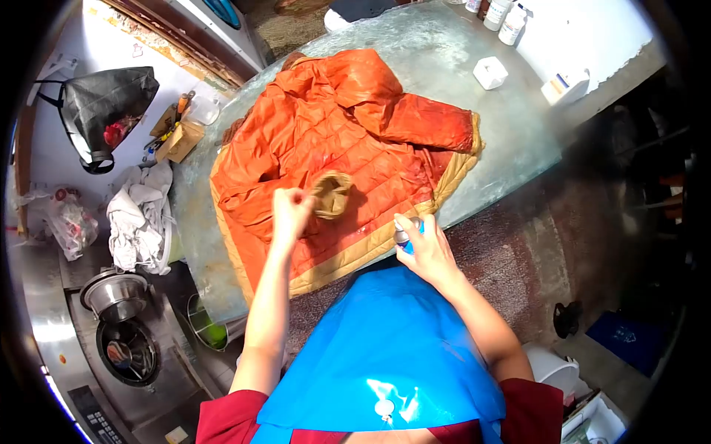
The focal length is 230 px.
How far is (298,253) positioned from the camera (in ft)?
1.930

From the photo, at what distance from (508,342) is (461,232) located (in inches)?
42.97

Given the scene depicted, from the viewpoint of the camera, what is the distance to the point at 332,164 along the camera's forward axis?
593 mm

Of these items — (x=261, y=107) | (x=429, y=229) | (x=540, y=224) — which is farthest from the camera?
(x=540, y=224)

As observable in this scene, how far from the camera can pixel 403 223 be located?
1.250 feet

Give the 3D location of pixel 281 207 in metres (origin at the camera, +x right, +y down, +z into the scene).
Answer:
(-0.134, -0.010, 0.410)

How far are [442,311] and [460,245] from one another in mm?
1018

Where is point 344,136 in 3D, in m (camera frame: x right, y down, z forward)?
(-0.025, -0.203, 0.589)

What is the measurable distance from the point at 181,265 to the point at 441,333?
142.7 cm

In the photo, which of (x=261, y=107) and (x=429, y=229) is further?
(x=261, y=107)

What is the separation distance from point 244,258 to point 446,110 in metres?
0.724

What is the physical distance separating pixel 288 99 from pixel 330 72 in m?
0.163

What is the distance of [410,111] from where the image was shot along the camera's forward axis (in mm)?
518

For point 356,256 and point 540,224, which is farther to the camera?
point 540,224

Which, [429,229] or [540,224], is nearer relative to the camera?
[429,229]

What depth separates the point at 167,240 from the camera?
747 mm

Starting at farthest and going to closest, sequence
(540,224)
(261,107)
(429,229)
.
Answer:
(540,224)
(261,107)
(429,229)

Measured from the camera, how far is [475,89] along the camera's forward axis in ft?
1.785

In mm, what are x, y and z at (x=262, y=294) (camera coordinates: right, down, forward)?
(-152, 137, 344)

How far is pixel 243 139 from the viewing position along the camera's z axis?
549 mm

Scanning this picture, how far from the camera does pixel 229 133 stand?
65.9 centimetres

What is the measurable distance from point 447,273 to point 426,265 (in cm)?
3.8

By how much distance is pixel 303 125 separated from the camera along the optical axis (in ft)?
2.013
